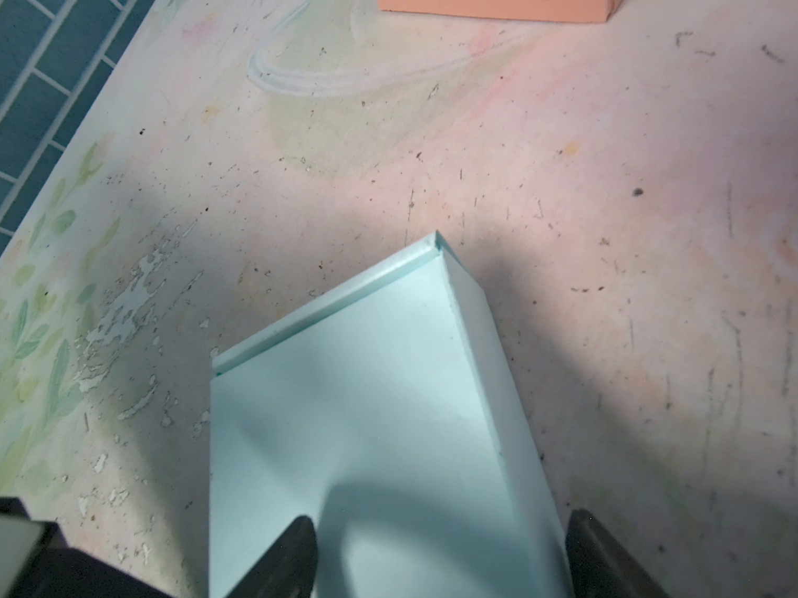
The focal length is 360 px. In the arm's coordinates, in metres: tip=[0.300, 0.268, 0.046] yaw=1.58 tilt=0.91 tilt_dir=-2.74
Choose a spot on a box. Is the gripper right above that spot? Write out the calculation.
Box: at (370, 429)
Going straight down, the gripper lands at: (432, 533)
Gap right in the image ≈ -0.013 m
Gap up in the image ≈ 0.025 m
Image right, in the arm's axes = (cos(yaw), sin(yaw)) = (cos(1.58), sin(1.58)) = (-0.009, 1.000)
Image up, in the arm's axes = (-sin(yaw), cos(yaw)) = (-1.000, -0.009)
Move = gap right × image right + gap up × image up = -0.013 × (-0.009, 1.000) + 0.025 × (-1.000, -0.009) = (-0.025, -0.013) m
New position = tip + move = (0.300, 0.268) + (-0.025, -0.013) = (0.275, 0.255) m
Distance to move = √((-0.025)² + (-0.013)²) = 0.028 m
Lined up (within 0.02 m)? 0.028 ≥ 0.02, so no
